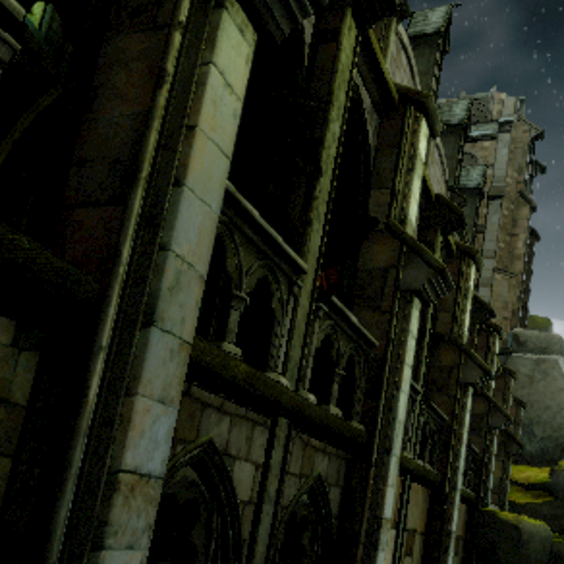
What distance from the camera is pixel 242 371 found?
5403 millimetres

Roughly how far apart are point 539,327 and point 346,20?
3988cm

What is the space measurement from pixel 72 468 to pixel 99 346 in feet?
2.34

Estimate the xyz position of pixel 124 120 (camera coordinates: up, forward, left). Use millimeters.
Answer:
(1052, 4138, 1060)

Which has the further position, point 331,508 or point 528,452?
point 528,452

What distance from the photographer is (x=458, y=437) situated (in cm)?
1423

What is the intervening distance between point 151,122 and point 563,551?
21112 mm

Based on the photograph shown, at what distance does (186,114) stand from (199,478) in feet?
10.1

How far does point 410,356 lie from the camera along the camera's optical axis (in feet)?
31.1

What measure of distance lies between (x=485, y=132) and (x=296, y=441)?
1467 inches

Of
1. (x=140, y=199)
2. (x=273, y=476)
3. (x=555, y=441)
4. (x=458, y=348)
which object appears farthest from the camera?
(x=555, y=441)

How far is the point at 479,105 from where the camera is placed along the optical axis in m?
42.7

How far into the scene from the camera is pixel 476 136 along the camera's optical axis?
134ft

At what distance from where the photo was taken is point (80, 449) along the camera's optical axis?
130 inches

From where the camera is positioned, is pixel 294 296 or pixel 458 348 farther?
pixel 458 348

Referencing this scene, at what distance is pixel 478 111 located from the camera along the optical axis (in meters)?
42.6

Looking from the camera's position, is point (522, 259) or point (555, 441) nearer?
point (555, 441)

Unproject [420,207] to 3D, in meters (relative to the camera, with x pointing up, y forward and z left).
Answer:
(1.41, 13.27, -2.69)

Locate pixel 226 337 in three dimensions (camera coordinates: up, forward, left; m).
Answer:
(-0.50, 5.43, 0.50)

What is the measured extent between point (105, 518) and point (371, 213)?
759 centimetres

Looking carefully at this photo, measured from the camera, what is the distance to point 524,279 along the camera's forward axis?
125 ft

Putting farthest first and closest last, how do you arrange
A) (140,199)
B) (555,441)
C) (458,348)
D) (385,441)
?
1. (555,441)
2. (458,348)
3. (385,441)
4. (140,199)

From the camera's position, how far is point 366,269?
9.78 metres
